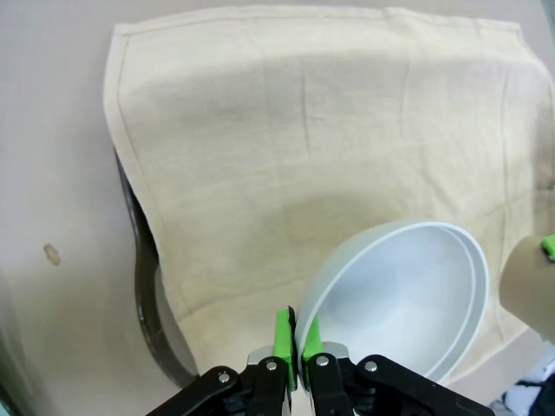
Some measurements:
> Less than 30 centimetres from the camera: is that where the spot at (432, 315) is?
Yes.
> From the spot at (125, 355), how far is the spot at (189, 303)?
~6.3 centimetres.
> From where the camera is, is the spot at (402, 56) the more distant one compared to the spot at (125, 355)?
Yes.
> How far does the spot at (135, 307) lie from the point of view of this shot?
~18.4 centimetres.
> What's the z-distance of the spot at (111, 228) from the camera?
~17.4 centimetres.
